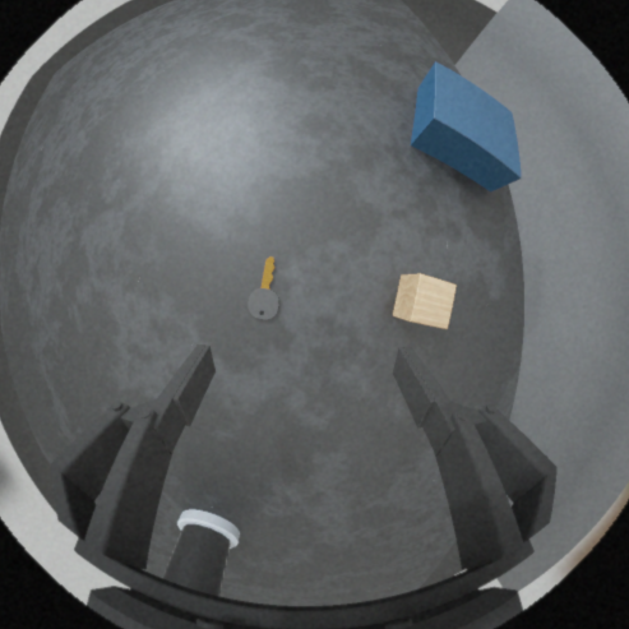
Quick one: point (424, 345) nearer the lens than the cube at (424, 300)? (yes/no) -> No
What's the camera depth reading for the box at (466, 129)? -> 12.6 cm
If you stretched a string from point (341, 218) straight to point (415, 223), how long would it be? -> 6.8 cm
